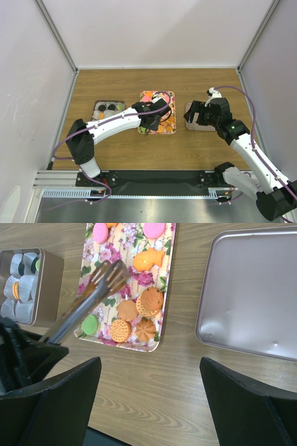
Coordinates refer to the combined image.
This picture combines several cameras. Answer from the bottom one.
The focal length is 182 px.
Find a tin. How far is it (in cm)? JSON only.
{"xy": [46, 283], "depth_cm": 42.3}
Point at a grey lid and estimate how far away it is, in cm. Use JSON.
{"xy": [253, 292], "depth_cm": 27.1}
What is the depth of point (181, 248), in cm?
32.0
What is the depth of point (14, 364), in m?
0.202
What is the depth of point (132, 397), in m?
0.363
